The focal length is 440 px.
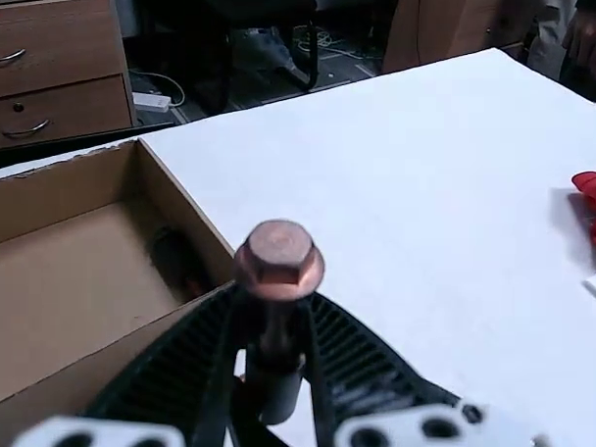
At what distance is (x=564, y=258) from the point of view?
351mm

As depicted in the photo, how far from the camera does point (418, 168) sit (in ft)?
1.33

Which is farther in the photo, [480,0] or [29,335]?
[480,0]

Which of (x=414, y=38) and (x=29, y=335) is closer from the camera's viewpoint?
(x=29, y=335)

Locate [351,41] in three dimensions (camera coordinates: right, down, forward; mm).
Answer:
(208, -708, 1727)

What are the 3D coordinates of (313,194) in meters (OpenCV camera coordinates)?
(0.012, -0.024, 0.365)

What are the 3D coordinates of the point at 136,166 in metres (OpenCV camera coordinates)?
(-0.117, -0.042, 0.320)

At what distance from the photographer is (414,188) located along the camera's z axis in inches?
15.16

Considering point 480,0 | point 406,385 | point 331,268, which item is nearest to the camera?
point 406,385

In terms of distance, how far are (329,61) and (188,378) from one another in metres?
1.64

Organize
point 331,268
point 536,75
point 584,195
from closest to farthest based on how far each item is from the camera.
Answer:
1. point 331,268
2. point 584,195
3. point 536,75

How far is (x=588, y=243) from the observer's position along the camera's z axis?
1.198ft

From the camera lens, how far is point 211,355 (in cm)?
9.7

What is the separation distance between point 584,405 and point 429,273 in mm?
118

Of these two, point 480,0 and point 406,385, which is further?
point 480,0

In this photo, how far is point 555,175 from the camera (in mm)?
420

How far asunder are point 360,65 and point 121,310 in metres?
1.51

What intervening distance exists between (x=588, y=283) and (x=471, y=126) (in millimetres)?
196

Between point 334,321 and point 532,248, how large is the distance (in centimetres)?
30.0

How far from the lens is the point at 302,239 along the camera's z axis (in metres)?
0.11

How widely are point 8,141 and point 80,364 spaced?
0.83 m

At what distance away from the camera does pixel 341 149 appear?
16.20 inches

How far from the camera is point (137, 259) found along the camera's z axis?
298mm
